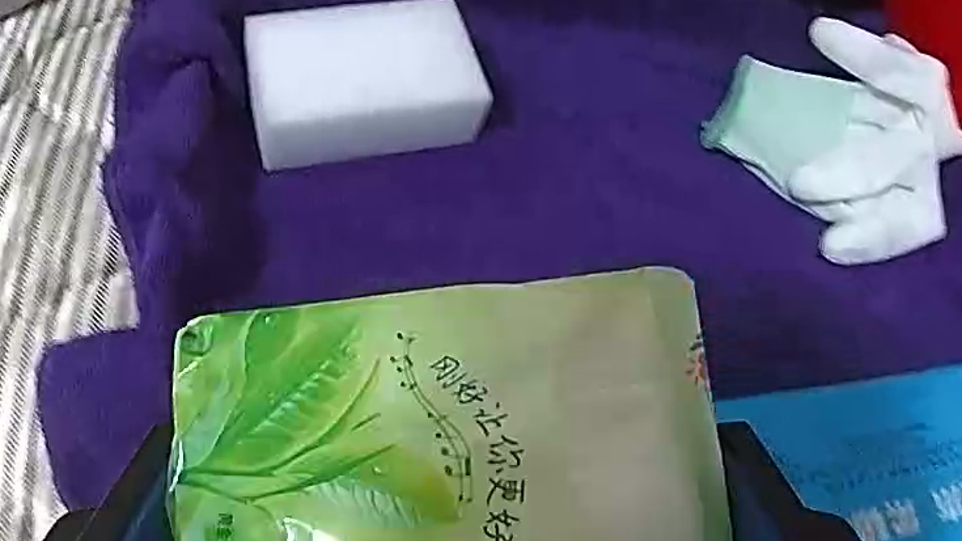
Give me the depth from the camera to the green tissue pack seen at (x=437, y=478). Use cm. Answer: 9.5
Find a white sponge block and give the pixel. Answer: (x=367, y=84)
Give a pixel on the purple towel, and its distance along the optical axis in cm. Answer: (x=570, y=218), 29.0 centimetres
